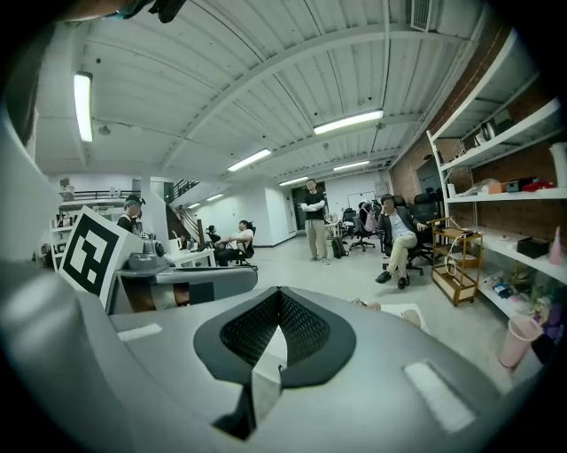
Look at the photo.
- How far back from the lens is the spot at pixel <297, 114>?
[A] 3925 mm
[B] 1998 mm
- B
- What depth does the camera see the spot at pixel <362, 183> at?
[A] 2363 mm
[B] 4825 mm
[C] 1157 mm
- B
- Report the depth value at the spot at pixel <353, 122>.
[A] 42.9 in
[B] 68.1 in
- B
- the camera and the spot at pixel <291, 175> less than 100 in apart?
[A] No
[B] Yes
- A
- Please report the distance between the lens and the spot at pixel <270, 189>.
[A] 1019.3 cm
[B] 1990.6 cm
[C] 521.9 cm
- C
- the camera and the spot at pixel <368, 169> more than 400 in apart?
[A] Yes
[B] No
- B
